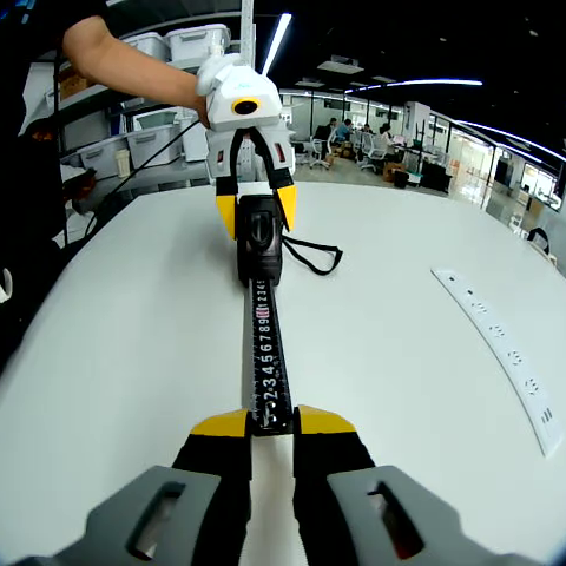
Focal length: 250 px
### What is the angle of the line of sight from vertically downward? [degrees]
53

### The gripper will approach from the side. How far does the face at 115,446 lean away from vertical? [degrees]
90

